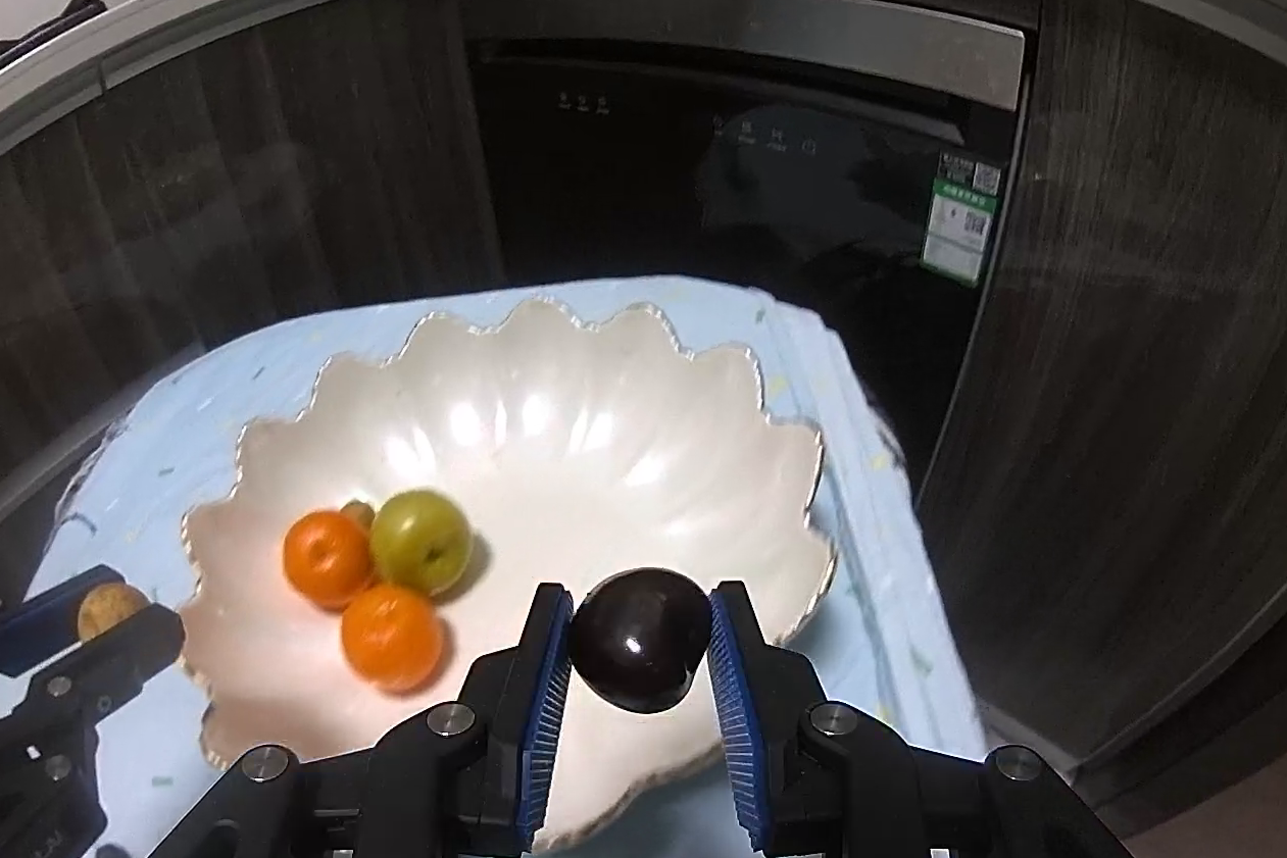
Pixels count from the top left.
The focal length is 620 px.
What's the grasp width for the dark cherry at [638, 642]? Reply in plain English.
About 0.024m across.
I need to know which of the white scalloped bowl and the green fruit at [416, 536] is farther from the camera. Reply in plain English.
The white scalloped bowl is the more distant one.
